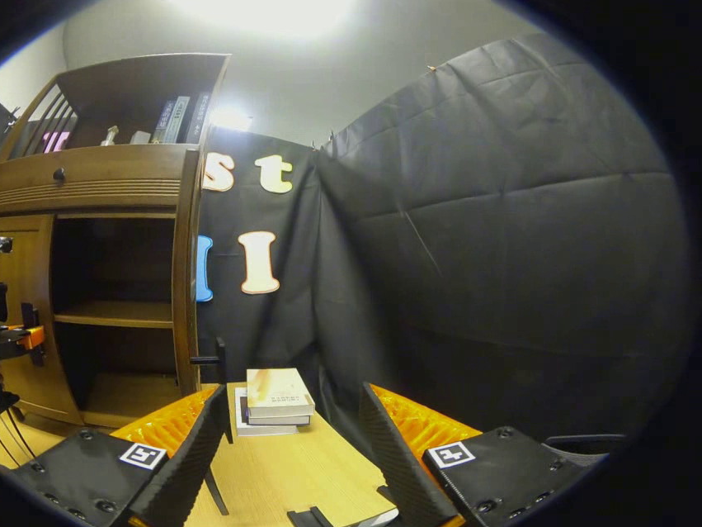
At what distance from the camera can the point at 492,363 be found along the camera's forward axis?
0.531 meters

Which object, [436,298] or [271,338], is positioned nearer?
[436,298]

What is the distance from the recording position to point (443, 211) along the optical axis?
0.687 m

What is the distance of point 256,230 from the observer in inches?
45.06

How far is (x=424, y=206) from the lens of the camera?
2.445 feet

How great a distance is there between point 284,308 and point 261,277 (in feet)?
0.646

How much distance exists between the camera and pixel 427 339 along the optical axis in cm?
70.8

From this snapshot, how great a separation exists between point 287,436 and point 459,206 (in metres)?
0.801

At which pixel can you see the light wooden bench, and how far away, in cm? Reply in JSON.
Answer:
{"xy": [276, 477], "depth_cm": 35.9}

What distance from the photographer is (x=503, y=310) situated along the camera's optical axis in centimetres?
52.5

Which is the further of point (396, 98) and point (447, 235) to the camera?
point (396, 98)

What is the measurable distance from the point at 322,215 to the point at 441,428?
1235 mm

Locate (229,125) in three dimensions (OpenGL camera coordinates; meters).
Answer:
(-0.627, 0.896, -1.189)

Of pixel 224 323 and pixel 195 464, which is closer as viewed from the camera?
pixel 195 464

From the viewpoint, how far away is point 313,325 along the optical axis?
1204mm

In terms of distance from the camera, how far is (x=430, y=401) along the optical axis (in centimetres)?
65.8

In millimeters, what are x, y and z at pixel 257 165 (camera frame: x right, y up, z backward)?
(-460, 589, -1234)

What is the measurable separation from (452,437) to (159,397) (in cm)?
72.7
